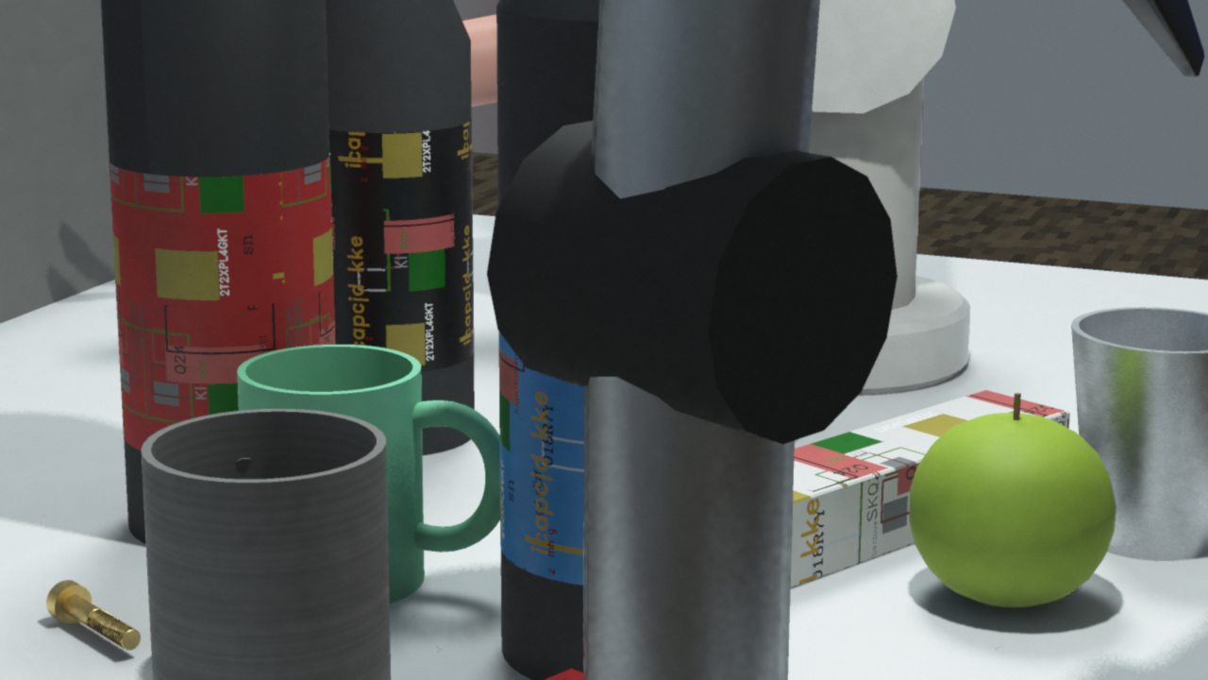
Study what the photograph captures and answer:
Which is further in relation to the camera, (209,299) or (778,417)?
(209,299)

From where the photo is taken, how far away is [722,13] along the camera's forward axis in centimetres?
57.0

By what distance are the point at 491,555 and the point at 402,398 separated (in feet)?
0.317

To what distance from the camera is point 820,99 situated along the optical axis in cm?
111.6

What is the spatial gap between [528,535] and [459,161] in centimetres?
28.3

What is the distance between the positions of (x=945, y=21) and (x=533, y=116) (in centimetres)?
40.6

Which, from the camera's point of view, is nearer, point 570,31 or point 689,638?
point 689,638

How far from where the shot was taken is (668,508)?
1.970 feet

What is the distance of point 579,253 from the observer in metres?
0.590

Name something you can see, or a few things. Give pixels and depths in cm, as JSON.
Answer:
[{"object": "bolt", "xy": [80, 608], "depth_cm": 83.7}, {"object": "mug", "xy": [267, 547], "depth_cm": 69.6}]

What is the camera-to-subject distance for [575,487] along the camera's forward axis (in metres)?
0.772

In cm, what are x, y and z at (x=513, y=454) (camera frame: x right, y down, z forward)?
(-3.1, 4.0, 78.9)

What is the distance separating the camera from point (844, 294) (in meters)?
0.595

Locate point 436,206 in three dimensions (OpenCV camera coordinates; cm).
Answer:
(-7.5, -6.0, 102.1)

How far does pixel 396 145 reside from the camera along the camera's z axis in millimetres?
1006

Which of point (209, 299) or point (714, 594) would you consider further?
point (209, 299)

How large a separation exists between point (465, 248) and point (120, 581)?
0.239 metres

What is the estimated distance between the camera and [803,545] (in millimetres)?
887
